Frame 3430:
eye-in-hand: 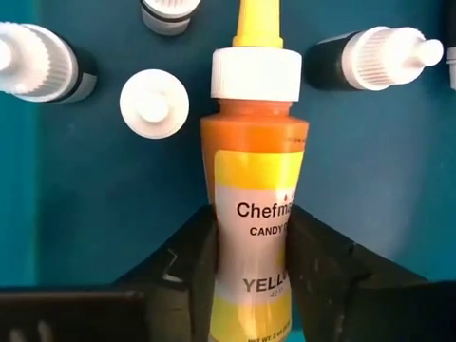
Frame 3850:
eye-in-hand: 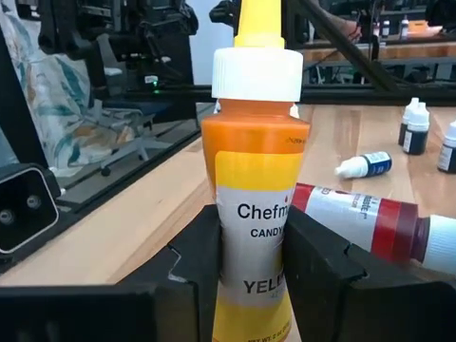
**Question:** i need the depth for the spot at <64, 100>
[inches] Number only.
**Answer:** 92.8

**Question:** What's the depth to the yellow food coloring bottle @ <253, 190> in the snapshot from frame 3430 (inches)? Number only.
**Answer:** 3.4

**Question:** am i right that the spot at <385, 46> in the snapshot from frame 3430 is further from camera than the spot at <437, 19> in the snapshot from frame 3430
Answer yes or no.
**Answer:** No.

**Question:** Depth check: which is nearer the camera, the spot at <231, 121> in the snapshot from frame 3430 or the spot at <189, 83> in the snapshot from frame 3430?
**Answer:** spot at <231, 121> in the snapshot from frame 3430

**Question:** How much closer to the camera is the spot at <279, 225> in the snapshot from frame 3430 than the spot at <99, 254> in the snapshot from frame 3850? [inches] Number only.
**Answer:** 4.0

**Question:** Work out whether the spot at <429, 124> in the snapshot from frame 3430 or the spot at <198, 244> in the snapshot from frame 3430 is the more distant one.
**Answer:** spot at <429, 124> in the snapshot from frame 3430

